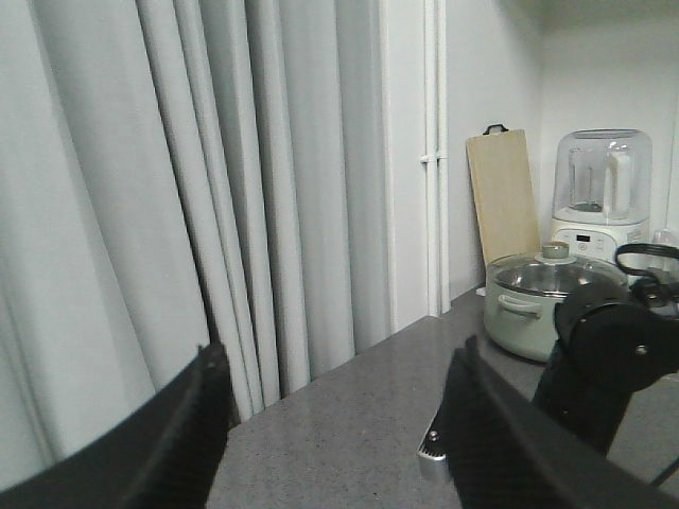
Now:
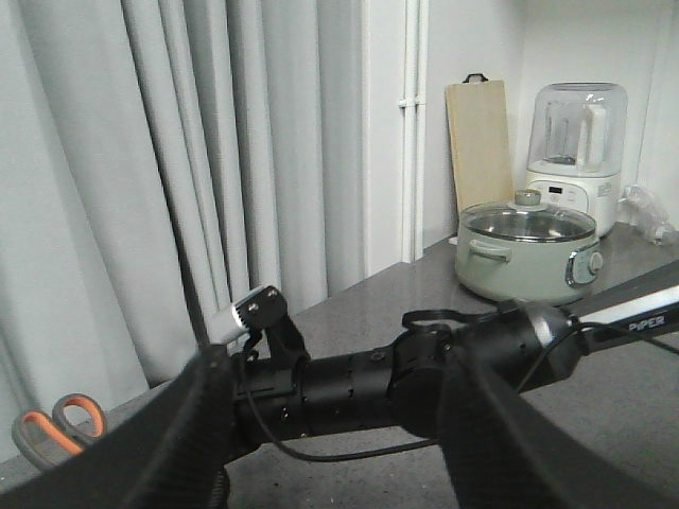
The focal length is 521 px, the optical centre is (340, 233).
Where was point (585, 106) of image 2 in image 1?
[608, 154]
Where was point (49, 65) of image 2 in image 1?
[85, 146]
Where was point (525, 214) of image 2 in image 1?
[553, 266]
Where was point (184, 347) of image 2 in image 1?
hidden
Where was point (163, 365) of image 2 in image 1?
hidden
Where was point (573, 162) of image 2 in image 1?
[599, 209]
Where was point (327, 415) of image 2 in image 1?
moved
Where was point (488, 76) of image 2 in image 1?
[508, 127]
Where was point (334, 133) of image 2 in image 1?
[357, 191]
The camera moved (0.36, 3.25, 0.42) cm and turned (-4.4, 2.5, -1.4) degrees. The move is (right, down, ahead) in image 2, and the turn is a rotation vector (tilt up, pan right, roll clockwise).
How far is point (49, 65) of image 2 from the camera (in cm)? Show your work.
In image 1: (85, 146)
Lens distortion: small
Without the rotation = (85, 146) rotated by (4.4, -2.5, 1.4) degrees = (54, 95)
Shift in y = 95 − 65 = 30 px
Pixels from centre = 95 − 233 = -138 px
Depth = (focal length × move down − pixels from centre × move ahead) ÷ shift = (521 × 3.25 − (-138) × 0.42) ÷ 30 = (1693.25 − (-57.96)) ÷ 30 = 1751.21 ÷ 30 = 58.4 cm
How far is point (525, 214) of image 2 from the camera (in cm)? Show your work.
In image 1: (553, 266)
Lens distortion: small
Without the rotation = (553, 266) rotated by (4.4, -2.5, 1.4) degrees = (526, 231)
Shift in y = 231 − 214 = 17 px
Pixels from centre = 231 − 233 = -2 px
Depth = (focal length × move down − pixels from centre × move ahead) ÷ shift = (521 × 3.25 − (-2) × 0.42) ÷ 17 = (1693.25 − (-0.84)) ÷ 17 = 1694.09 ÷ 17 = 99.7 cm
